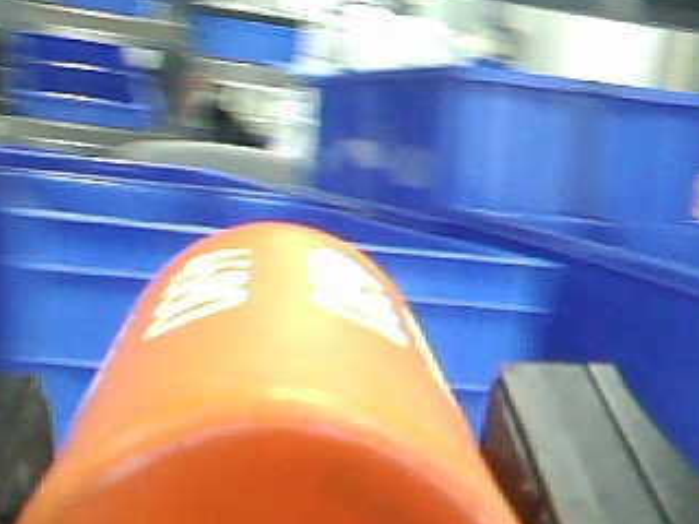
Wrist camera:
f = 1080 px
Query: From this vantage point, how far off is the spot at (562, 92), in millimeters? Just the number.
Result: 1198
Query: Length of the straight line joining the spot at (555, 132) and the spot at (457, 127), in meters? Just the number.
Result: 0.116
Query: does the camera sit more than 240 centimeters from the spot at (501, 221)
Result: no
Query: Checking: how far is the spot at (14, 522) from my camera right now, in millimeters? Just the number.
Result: 103
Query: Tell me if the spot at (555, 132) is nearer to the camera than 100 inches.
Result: yes
